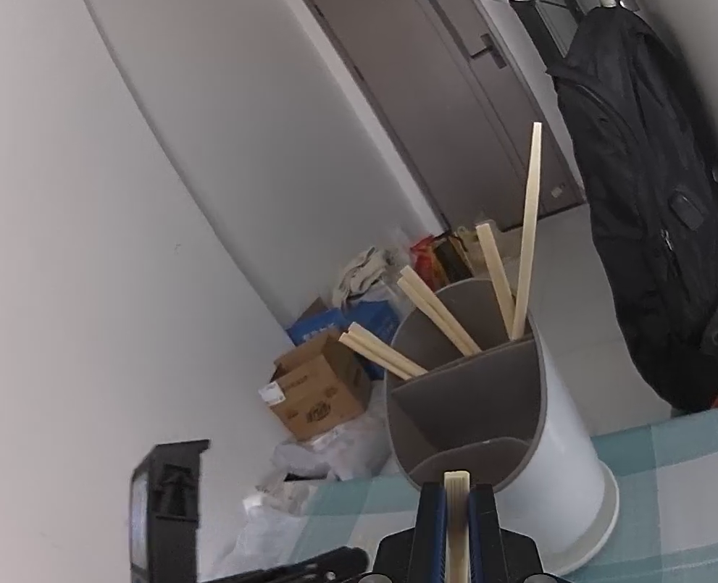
(1) Now determine: the white divided holder @ column 555, row 449 or the spot at column 366, row 12, which is farther from the camera? Answer in a sentence.
Solution: Out of the white divided holder @ column 555, row 449 and the spot at column 366, row 12, the one further from the camera is the spot at column 366, row 12.
(2) Could you estimate how far the spot at column 316, row 155 is from the camera? Answer in a sentence.
Solution: The distance between the lens and the spot at column 316, row 155 is 2.09 m.
(3) the spot at column 532, row 347 or the spot at column 545, row 127 nearer to camera
Answer in a sentence.
Solution: From the camera's viewpoint, the closer of the spot at column 532, row 347 and the spot at column 545, row 127 is the spot at column 532, row 347.
